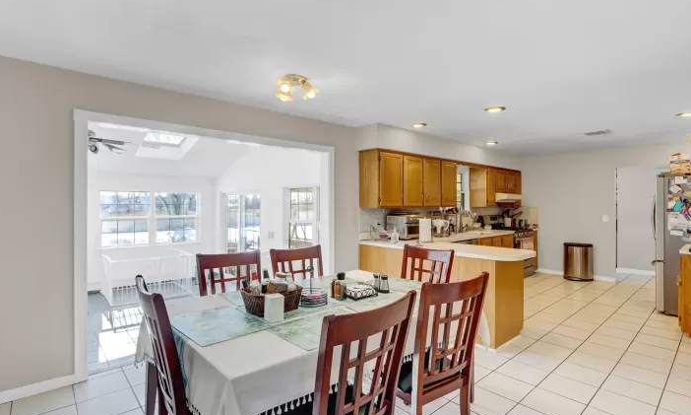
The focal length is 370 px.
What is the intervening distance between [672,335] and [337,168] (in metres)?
3.89

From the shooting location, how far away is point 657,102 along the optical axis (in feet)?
11.2

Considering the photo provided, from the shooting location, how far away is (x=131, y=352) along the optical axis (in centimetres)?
340

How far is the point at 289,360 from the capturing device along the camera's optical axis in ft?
4.76

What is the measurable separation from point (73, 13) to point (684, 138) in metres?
7.09

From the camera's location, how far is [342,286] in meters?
2.29

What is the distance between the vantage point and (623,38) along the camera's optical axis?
2.14 meters

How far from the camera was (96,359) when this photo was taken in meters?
3.22

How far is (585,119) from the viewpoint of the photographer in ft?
13.5

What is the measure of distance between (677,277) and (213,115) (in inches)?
209

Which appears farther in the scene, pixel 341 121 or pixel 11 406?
pixel 341 121

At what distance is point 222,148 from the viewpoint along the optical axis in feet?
21.2

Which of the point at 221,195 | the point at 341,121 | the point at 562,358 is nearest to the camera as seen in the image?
the point at 562,358

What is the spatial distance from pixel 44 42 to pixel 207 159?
4.49 metres

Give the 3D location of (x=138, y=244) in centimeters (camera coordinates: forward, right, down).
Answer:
(679, -379, 69)

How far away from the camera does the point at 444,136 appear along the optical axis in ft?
17.0

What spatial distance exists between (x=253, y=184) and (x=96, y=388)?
4304 mm

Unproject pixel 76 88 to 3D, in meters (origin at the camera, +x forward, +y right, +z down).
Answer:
(2.73, -1.97, -0.87)

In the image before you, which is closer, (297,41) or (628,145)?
(297,41)

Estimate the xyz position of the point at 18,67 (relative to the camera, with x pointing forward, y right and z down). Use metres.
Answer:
(2.53, -2.20, -0.94)

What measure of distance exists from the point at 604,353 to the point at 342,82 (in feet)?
10.8

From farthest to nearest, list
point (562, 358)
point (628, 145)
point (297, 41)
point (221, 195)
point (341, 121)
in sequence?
1. point (221, 195)
2. point (628, 145)
3. point (341, 121)
4. point (562, 358)
5. point (297, 41)

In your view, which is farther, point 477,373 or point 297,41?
point 477,373
